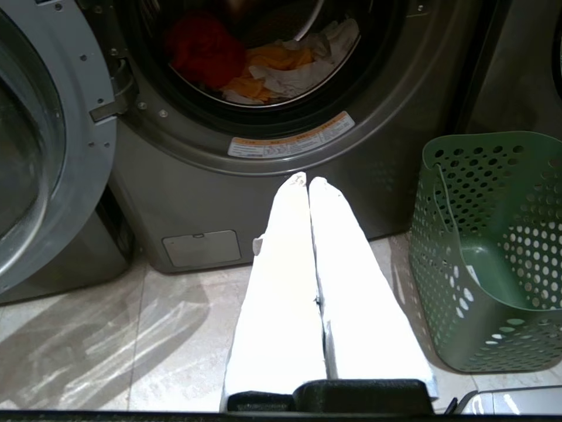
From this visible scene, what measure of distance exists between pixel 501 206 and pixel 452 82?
1.074ft

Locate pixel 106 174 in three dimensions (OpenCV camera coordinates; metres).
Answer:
(-0.267, -0.056, 0.579)

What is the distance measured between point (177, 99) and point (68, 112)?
18.4 cm

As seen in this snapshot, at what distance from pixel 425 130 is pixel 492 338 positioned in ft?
1.273

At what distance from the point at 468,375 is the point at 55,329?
0.871 metres

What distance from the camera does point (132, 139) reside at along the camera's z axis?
63.0 cm

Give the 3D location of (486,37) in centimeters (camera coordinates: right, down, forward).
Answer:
(34.5, -29.2, 65.1)

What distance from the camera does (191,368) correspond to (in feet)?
2.523

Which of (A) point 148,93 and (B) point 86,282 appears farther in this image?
(B) point 86,282

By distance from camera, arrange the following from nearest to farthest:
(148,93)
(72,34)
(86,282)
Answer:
(72,34)
(148,93)
(86,282)

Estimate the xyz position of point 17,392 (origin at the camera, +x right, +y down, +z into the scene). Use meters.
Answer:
(-0.533, 0.368, 0.750)

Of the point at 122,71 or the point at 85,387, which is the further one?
the point at 85,387

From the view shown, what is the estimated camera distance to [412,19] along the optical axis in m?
0.618

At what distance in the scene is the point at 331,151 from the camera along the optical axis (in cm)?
73.6

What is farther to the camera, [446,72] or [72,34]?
[446,72]

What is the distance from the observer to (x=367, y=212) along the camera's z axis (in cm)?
87.8

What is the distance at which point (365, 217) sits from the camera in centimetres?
88.4

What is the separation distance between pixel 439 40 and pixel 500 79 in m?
0.146

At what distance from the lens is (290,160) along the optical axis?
0.733 metres

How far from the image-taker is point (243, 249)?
34.38 inches

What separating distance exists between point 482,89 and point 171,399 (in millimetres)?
825

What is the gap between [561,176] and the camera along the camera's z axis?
71.7 cm

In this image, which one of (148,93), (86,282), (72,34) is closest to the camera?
(72,34)
